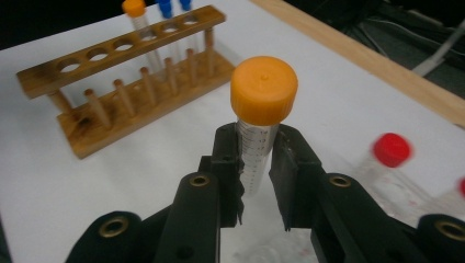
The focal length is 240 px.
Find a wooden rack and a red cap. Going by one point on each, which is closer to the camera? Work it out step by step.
Wooden rack: at (98, 123), depth ≈ 28.7 cm
Red cap: at (392, 147), depth ≈ 14.8 cm
Comparison: 14.8 < 28.7
Answer: red cap
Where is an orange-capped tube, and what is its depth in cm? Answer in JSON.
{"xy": [263, 80], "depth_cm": 5.9}
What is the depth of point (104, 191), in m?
0.253
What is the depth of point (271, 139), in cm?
8.7
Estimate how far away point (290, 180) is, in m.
0.078
